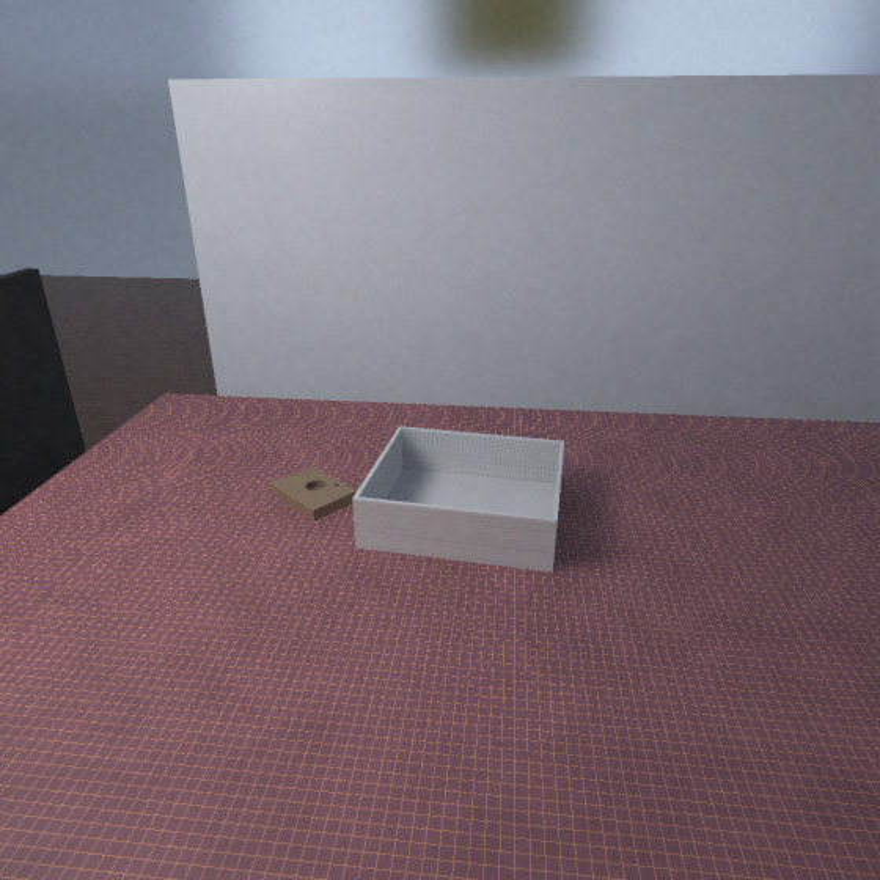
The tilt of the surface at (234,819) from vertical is 90°.
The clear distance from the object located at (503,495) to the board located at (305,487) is 0.028 meters.
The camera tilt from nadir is 65°.
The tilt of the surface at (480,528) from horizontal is 90°.
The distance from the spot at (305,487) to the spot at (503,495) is 0.231 meters.
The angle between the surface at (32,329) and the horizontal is 90°.
